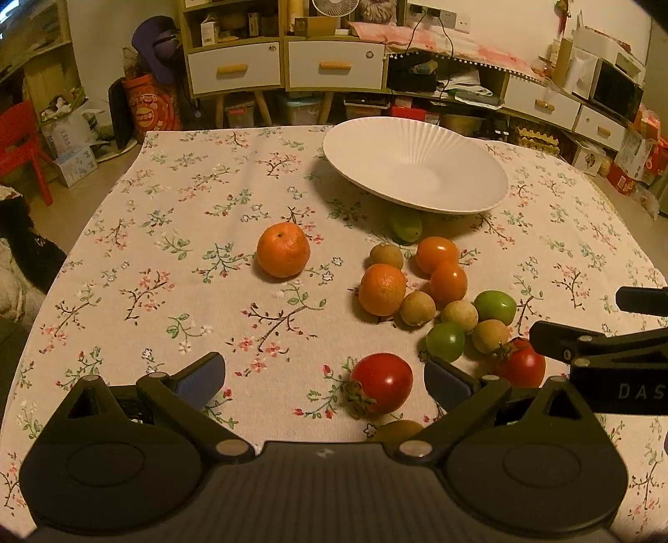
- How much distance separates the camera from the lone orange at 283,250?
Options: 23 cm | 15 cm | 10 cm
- 23 cm
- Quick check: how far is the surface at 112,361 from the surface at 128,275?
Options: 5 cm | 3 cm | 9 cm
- 9 cm
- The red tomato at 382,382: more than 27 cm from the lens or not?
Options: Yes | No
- No
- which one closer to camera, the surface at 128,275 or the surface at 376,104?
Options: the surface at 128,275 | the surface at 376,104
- the surface at 128,275
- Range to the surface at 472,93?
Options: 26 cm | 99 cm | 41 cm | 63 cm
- 99 cm
